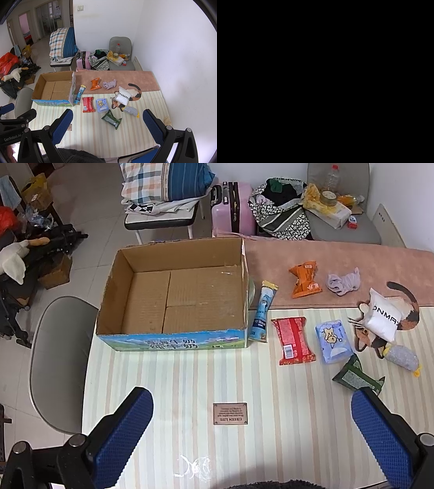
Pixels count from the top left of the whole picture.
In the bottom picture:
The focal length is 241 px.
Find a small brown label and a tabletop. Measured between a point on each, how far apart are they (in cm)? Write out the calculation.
Small brown label: at (229, 413), depth ≈ 48.9 cm
Tabletop: at (289, 443), depth ≈ 46.2 cm
Offset across the image ≈ 14.4 cm
Depth offset = 48.9 − 46.2 = 2.7 cm
Straight-line distance = √(offset across the image² + depth offset²) = √(14.4² + 2.7²) = 14.7 cm
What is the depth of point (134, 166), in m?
1.012
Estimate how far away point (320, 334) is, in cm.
54.4
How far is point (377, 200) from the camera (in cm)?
114.9
